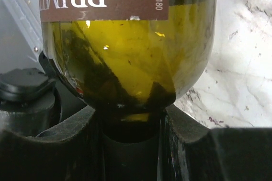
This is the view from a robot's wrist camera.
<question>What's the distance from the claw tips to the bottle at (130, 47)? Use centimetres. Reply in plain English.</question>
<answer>The distance separating the bottle at (130, 47) from the fingertips is 8.2 centimetres.</answer>
